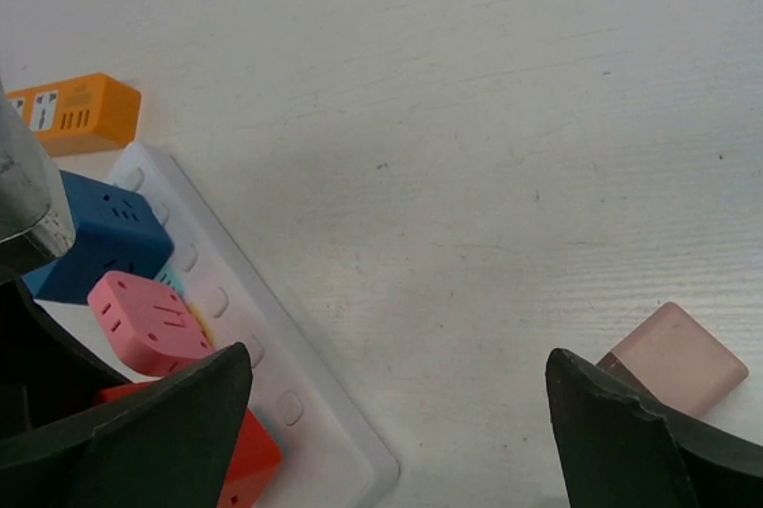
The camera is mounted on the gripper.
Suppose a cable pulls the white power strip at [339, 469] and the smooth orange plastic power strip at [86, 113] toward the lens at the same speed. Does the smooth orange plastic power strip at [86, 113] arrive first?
no

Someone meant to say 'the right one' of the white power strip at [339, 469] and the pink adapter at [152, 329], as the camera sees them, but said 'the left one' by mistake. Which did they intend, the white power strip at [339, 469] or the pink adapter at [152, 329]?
the white power strip

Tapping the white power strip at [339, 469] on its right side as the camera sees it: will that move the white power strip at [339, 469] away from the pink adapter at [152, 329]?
no

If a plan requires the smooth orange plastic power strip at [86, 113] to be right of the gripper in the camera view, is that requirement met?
no

